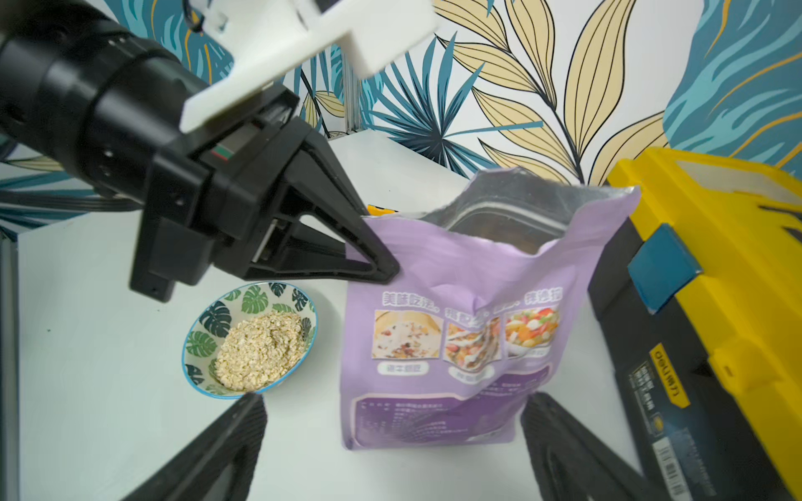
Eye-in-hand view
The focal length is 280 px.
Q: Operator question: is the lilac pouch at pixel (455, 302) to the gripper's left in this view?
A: No.
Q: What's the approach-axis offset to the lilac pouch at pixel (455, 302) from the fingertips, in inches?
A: 2.5
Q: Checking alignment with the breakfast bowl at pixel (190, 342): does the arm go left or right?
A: left
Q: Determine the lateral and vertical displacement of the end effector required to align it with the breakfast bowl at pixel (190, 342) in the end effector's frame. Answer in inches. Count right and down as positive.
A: [-7.7, 4.3]
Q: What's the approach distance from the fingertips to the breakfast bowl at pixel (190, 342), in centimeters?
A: 13.8
